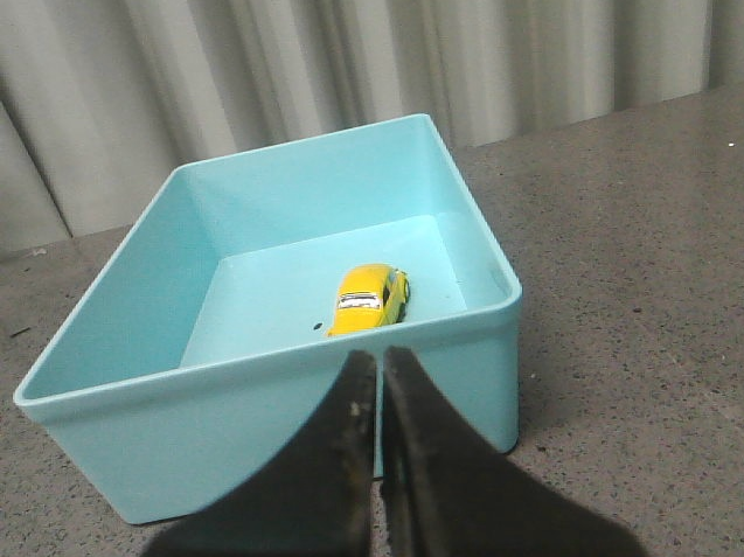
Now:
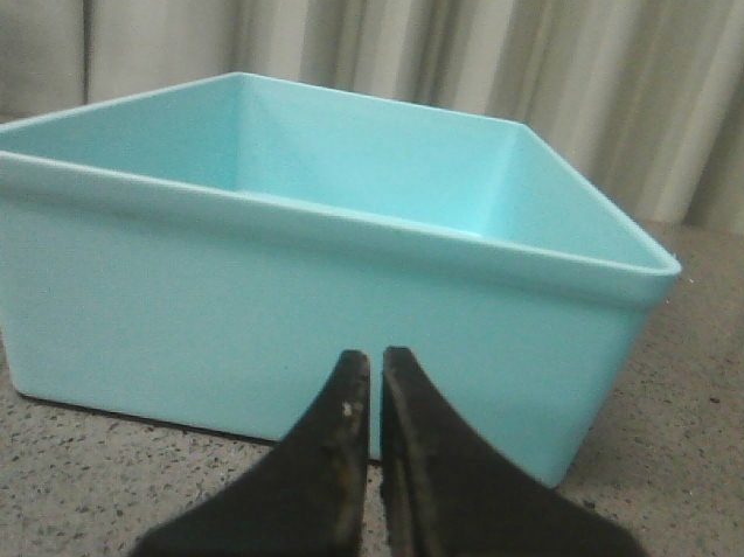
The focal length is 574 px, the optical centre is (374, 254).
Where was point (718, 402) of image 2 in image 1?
[640, 310]
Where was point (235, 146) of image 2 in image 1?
[202, 229]
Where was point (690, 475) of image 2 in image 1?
[617, 392]
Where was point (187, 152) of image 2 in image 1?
[168, 270]
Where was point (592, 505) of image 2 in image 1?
[544, 448]
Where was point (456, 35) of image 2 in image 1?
[349, 34]
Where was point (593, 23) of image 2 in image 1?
out of view
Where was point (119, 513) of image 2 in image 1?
out of view
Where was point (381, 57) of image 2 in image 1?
[292, 83]
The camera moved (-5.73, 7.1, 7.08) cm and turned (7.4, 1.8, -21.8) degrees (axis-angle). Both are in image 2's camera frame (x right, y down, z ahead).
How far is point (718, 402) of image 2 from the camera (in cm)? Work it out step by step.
Match in image 1: (640, 310)
Lens distortion: small
With the camera's turn undone = (640, 310) rotated by (-7.4, -1.8, 21.8) degrees = (572, 477)
Shift in x = 572 - 718 = -146 px
Pixels from centre = 572 - 374 = 198 px
Depth = (focal length * move right - pixels from centre * move ahead) / shift = (574 * (-5.73) - 198 * 7.08) / (-146) = (-3289.02 - 1401.84) / (-146) = -4690.86 / (-146) = 32.1 cm
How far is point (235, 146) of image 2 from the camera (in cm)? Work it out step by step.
Match in image 1: (202, 229)
Lens distortion: small
With the camera's turn undone = (202, 229) rotated by (-7.4, -1.8, 21.8) degrees = (191, 236)
Shift in y = 236 - 146 = 90 px
Pixels from centre = 236 - 254 = -18 px
Depth = (focal length * move down - pixels from centre * move ahead) / shift = (574 * 7.1 - (-18) * 7.08) / 90 = (4075.4 - (-127.44)) / 90 = 4202.84 / 90 = 46.7 cm
